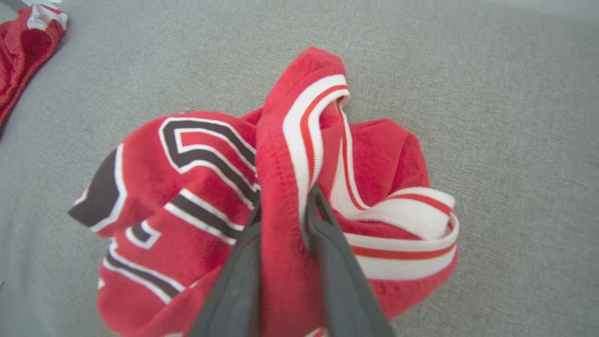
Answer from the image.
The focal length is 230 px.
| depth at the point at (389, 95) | 18.3 centimeters. |
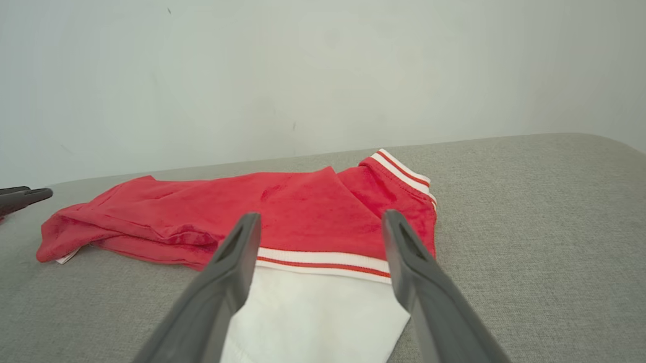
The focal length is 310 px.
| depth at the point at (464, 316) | 6.6 centimeters. |
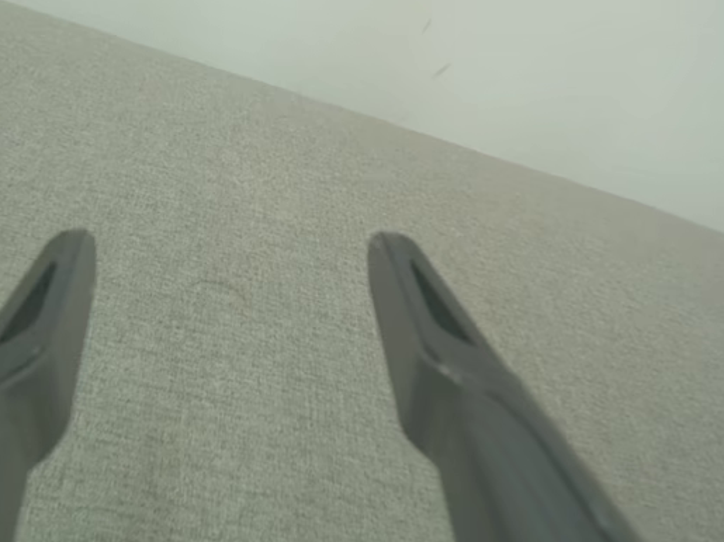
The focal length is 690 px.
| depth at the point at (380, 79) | 66.9 centimeters. |
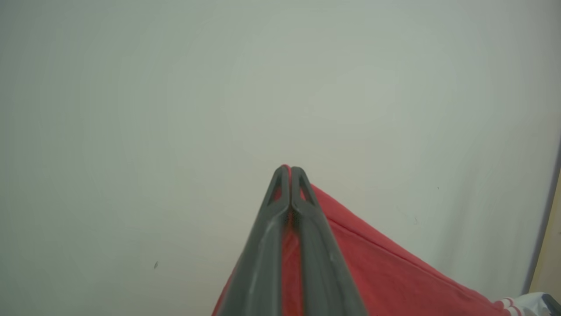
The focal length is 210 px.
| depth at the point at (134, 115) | 25.3 centimeters. |
